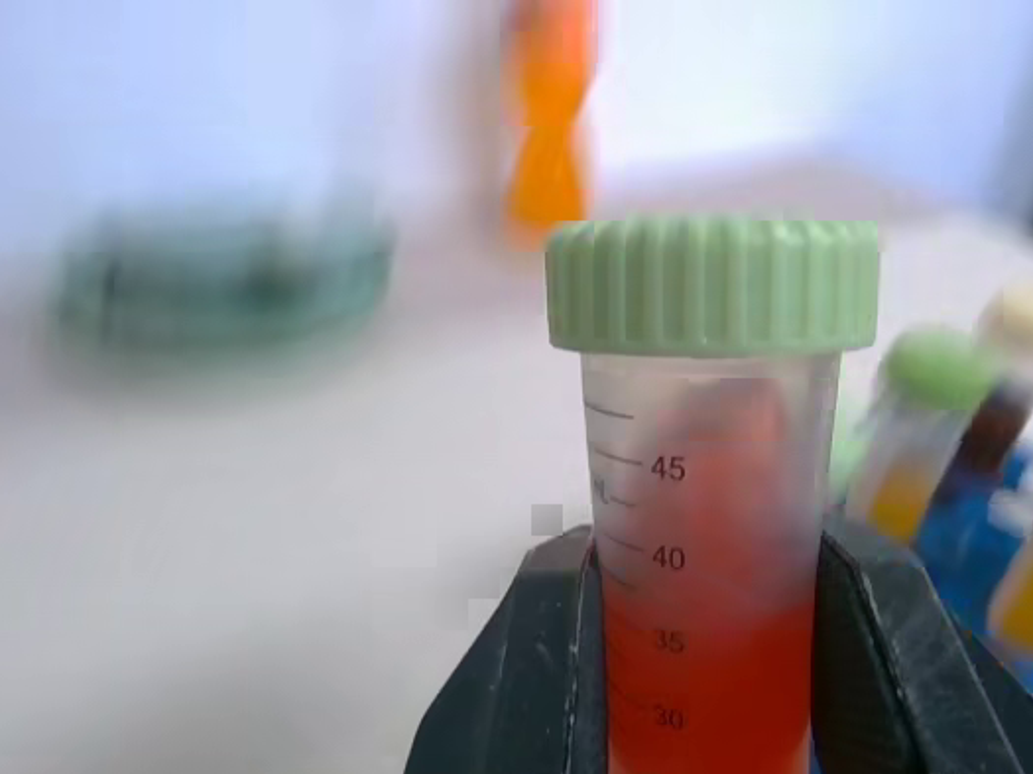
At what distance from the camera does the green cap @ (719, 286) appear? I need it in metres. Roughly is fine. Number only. 0.06
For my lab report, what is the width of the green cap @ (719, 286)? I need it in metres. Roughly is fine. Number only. 0.01
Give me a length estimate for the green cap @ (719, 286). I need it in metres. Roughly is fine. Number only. 0.03
